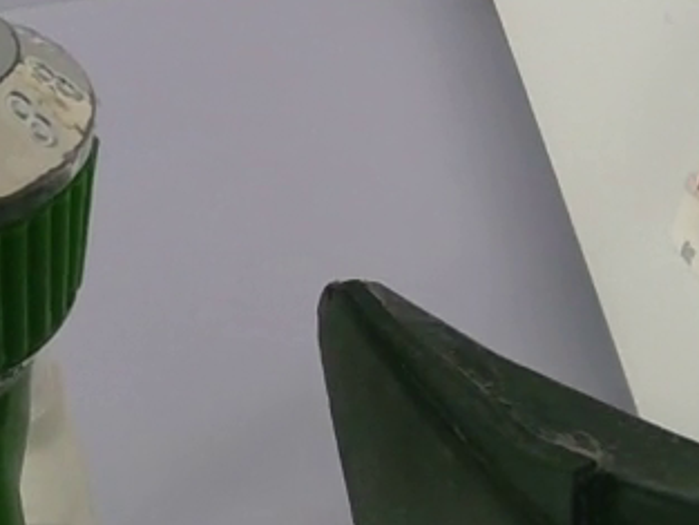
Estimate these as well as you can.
The distance between the lens and the spot at (682, 331) is 26 inches.
A straight line from the spot at (226, 61) to the spot at (688, 34) would be 15 inches long.
The camera sees the spot at (291, 412) at a depth of 29 inches.
Comparing the spot at (43, 115) and the spot at (231, 476), the more distant object is the spot at (231, 476).
When the spot at (688, 34) and the spot at (226, 61) are compared by camera distance, the farther is the spot at (226, 61).
